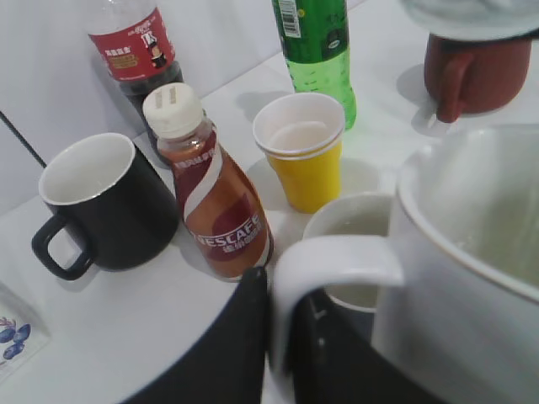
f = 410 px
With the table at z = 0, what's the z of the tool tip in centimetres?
17.1
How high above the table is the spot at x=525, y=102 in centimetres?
0.0
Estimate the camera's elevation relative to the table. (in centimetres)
28.0
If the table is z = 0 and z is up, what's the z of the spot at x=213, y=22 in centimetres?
7.8
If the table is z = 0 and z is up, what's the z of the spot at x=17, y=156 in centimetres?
4.8
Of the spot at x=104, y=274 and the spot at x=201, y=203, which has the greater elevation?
spot at x=201, y=203
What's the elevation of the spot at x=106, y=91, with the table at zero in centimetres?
6.5
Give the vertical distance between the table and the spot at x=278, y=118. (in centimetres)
7.0
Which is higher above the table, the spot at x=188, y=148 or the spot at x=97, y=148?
spot at x=188, y=148
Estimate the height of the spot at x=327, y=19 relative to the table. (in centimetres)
12.5
